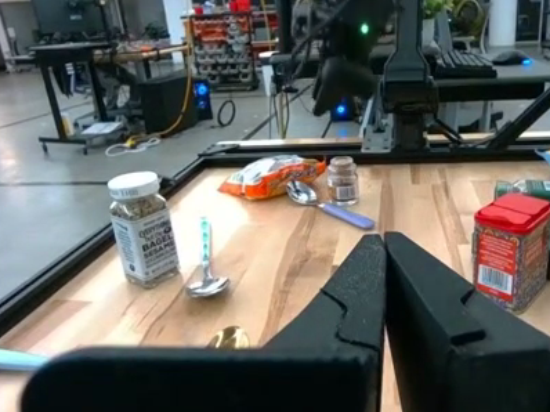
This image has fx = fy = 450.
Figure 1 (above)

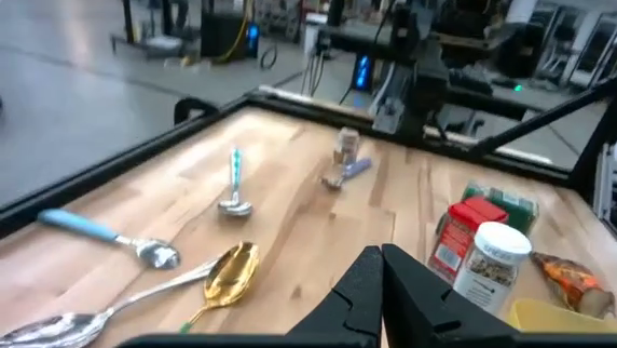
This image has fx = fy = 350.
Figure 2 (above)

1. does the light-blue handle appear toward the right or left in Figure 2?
left
